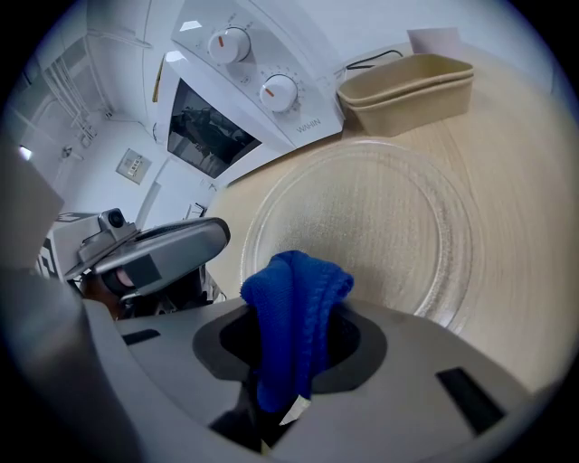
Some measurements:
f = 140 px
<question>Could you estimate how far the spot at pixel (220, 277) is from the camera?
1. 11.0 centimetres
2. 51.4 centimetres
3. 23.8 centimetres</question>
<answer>3</answer>
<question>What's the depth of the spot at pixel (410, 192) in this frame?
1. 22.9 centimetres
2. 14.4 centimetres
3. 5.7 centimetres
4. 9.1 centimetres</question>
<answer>4</answer>
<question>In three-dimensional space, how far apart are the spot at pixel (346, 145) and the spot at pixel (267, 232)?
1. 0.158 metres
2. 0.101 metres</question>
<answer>1</answer>
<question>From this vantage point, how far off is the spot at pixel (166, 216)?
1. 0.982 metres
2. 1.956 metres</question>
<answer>2</answer>
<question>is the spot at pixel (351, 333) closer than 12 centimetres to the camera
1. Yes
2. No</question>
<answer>1</answer>
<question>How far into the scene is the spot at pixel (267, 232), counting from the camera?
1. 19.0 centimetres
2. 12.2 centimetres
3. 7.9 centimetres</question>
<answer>1</answer>
